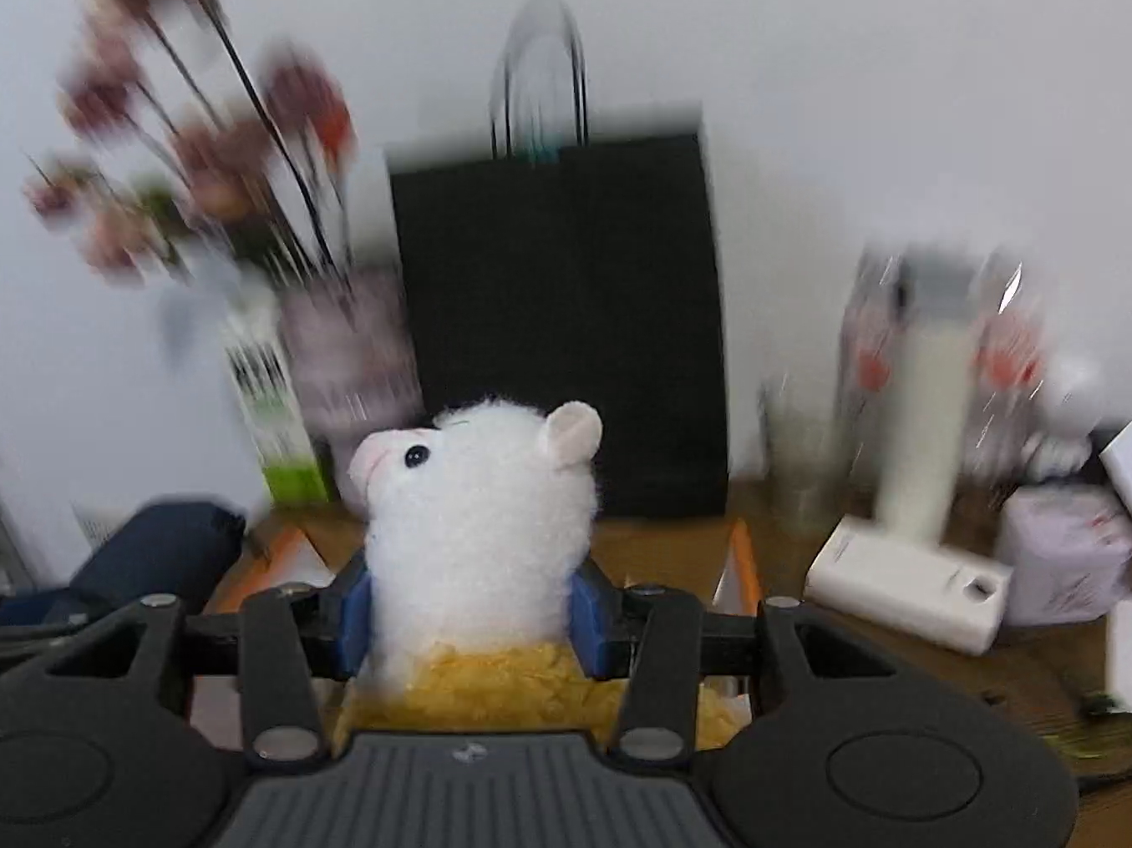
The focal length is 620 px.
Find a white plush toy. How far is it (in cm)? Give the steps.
Location: (481, 507)
Edge pixels: (366, 555), (590, 532)
Size in pixels = sqrt((590 - 366)**2 + (555 - 532)**2) = 225 px
Physical size ~ 4.6 cm
Distance = focal length * physical size / size in pixels = 620 * 4.6 / 225 = 12.7 cm
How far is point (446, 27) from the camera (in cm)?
47.5
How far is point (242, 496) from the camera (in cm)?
86.8
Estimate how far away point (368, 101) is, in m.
0.53
